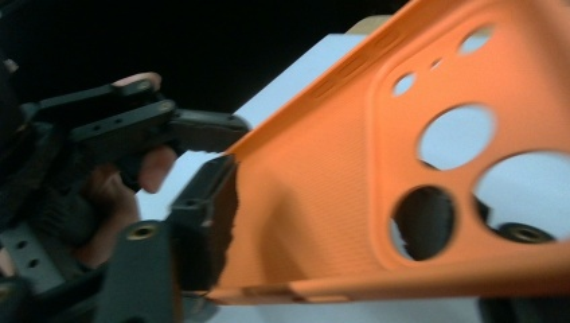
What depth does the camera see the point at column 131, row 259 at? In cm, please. 7.5 centimetres
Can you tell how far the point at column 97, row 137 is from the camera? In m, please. 0.124 metres
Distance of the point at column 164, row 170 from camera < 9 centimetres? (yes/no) no
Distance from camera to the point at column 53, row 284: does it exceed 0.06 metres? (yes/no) yes
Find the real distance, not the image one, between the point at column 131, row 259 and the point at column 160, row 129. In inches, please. 3.4 inches
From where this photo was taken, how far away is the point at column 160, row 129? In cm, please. 14.7 centimetres
